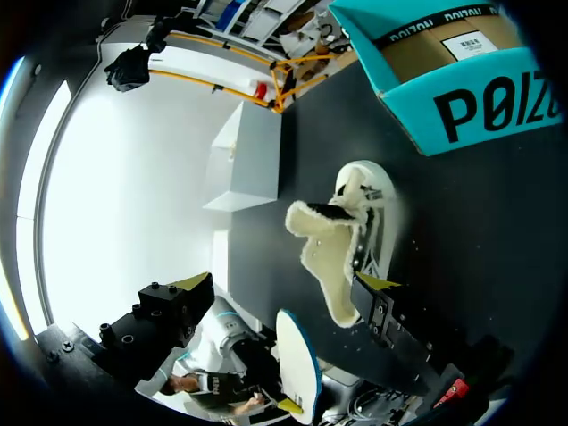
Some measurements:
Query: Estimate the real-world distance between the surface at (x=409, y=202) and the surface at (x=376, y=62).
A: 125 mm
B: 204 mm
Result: B
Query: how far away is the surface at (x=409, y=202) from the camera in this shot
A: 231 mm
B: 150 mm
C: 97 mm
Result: A
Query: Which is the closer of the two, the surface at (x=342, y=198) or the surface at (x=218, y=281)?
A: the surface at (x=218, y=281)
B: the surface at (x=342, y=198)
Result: B
